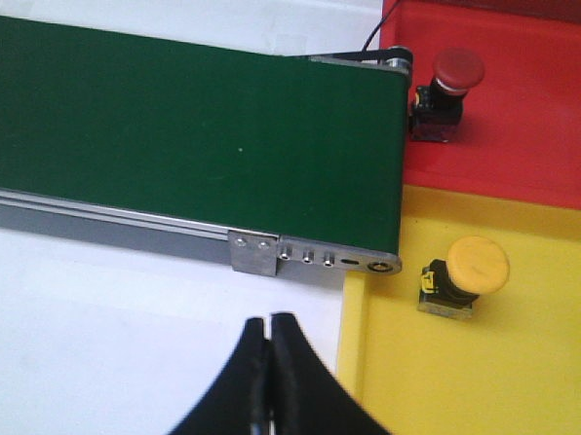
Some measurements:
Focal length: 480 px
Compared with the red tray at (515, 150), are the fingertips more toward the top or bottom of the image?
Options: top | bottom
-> bottom
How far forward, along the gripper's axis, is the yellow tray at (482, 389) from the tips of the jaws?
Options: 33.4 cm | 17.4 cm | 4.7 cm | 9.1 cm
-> 17.4 cm
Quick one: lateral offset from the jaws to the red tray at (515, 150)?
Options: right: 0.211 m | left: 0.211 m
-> right: 0.211 m
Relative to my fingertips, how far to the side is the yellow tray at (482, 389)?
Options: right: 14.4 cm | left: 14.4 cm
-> right: 14.4 cm
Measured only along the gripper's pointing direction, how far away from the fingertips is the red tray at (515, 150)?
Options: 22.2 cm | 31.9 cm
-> 31.9 cm
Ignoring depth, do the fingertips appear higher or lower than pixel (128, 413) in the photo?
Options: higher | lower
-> higher
